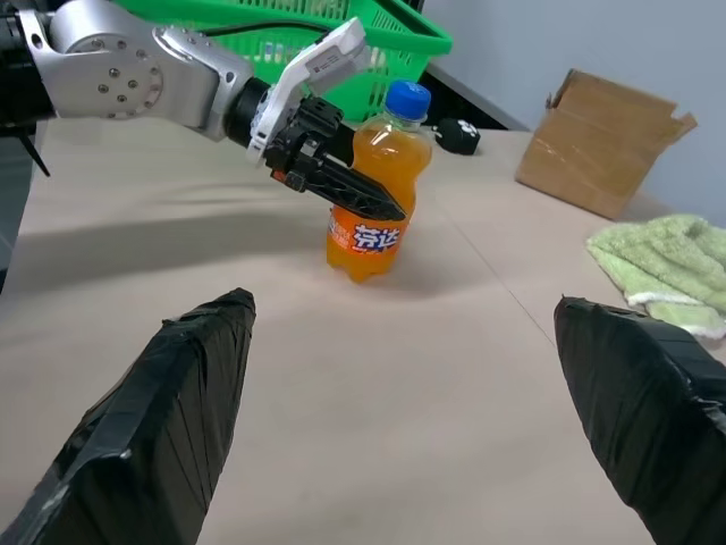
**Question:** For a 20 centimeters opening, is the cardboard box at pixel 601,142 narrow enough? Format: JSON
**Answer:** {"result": true}

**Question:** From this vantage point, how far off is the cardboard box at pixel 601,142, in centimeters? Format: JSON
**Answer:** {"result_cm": 50}

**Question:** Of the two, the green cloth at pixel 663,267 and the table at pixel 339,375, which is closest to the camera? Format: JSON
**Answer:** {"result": "table"}

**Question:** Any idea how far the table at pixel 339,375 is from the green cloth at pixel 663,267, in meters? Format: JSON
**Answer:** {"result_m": 0.33}

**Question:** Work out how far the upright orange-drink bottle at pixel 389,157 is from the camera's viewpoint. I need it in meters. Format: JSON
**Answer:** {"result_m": 0.30}

